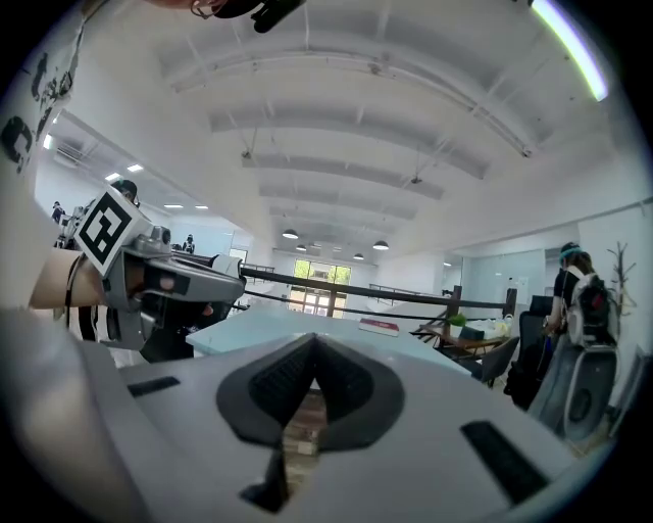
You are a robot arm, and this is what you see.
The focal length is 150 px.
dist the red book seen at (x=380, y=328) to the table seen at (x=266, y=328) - 0.73 m
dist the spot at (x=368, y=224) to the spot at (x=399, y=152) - 3.65 m
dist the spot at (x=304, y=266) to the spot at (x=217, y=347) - 5.98 m
